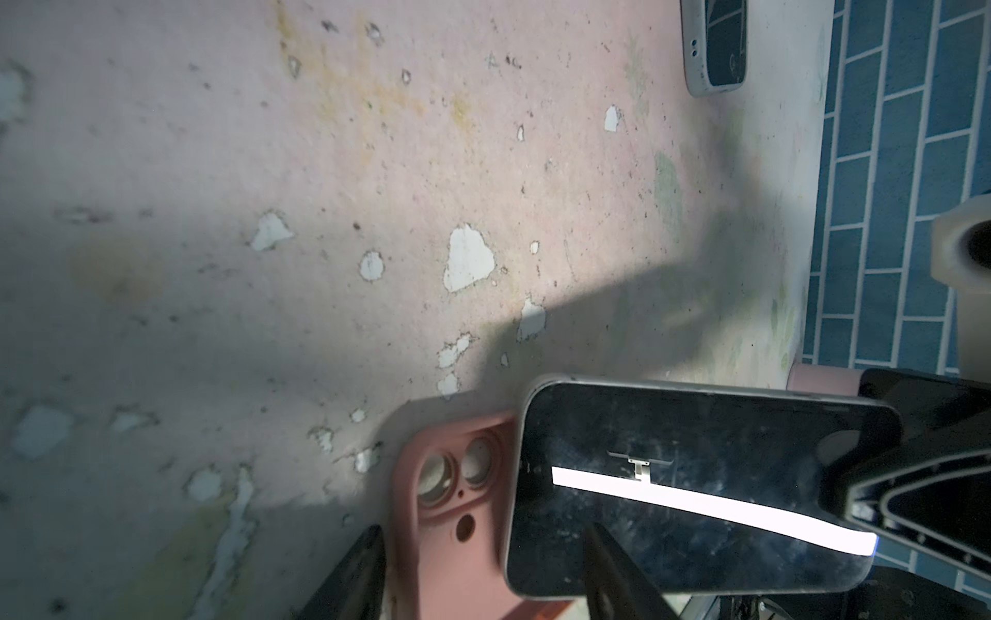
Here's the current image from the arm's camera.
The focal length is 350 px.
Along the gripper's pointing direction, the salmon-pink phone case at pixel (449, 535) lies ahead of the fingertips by 1.1 centimeters.
